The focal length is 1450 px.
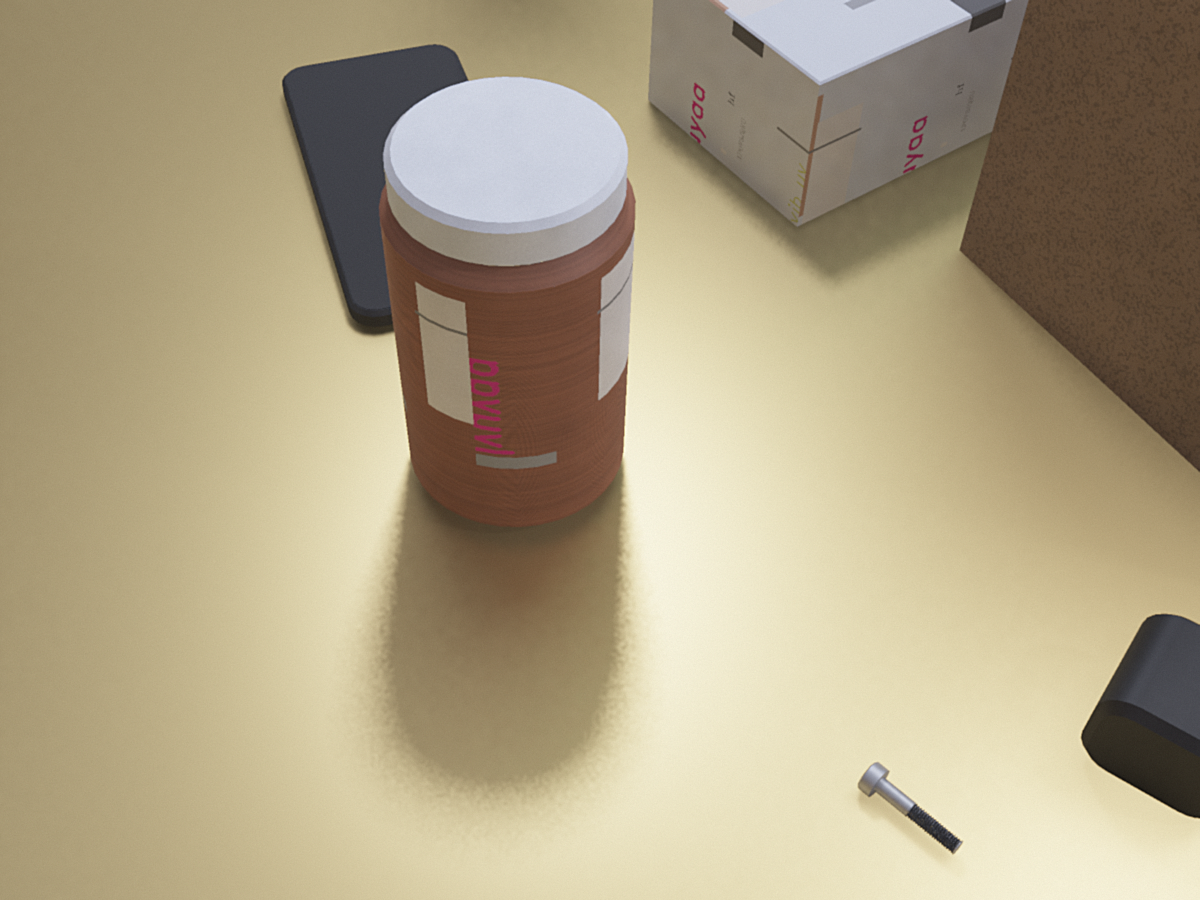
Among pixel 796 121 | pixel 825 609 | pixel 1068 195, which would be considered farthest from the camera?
pixel 796 121

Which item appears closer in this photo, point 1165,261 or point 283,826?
point 283,826

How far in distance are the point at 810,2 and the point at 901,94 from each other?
0.049 metres

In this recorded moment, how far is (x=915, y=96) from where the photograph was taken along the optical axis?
1.820 feet

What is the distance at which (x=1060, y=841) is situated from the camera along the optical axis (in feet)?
1.321

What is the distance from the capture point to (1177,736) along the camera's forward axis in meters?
0.388

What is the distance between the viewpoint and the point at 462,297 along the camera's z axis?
38.7 cm

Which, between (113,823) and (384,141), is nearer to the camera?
(113,823)

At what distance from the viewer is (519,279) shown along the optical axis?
383mm

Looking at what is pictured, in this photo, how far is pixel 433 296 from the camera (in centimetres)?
39.2

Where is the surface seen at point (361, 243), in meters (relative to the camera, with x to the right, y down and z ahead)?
(-0.089, -0.077, 0.543)

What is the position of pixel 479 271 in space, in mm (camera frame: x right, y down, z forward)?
(-32, -47, 383)

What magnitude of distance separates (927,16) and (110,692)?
0.371m

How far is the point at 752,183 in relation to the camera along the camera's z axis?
1.893 ft

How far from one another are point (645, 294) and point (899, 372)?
0.319 ft

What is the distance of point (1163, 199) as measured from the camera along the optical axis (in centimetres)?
45.7

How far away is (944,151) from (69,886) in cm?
42.2
